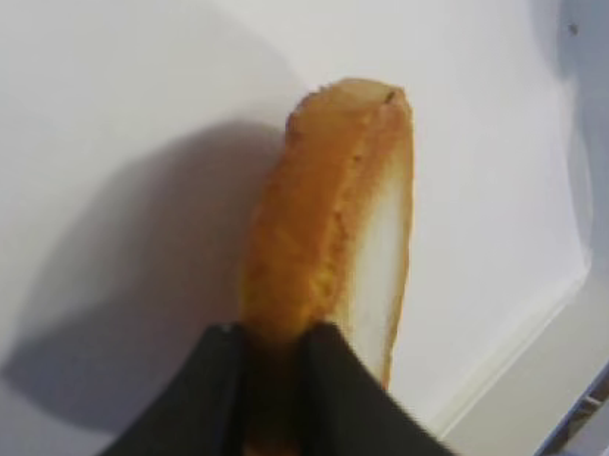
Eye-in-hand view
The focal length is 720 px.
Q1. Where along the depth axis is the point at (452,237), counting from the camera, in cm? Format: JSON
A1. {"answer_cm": 24.4}

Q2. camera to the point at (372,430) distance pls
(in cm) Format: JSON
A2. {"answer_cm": 8.3}

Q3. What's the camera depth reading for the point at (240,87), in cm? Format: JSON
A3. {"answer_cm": 16.8}

